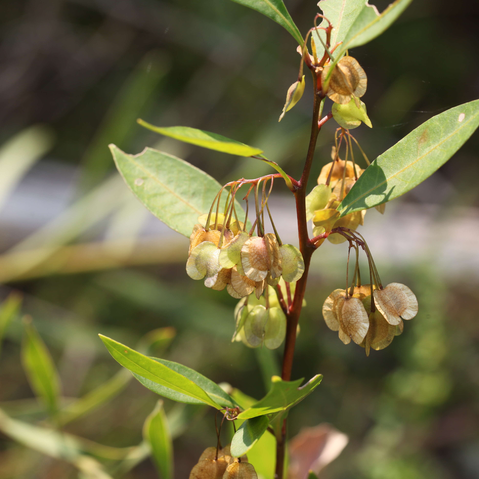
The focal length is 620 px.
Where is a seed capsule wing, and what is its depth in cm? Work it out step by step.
Location: (354, 319)
Edges: (349, 298), (359, 343)
Size in the image = √((359 - 349)² + (343 - 298)²) = 46 px
Physical size ≈ 1.6 cm
Distance from the camera = focal length · physical size / size in the image = 620 · 1.6 / 46 = 21.6 cm
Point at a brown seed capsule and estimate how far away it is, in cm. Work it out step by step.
Location: (346, 80)
Edges: (337, 103), (354, 59)
Size in the image = √((354 - 337)² + (103 - 59)²) = 47 px
Physical size ≈ 1.6 cm
Distance from the camera = focal length · physical size / size in the image = 620 · 1.6 / 47 = 21.1 cm
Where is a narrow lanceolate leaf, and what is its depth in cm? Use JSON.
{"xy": [416, 156], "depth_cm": 21.5}
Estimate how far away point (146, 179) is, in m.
0.261
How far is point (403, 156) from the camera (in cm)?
21.8
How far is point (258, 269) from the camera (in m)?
0.207
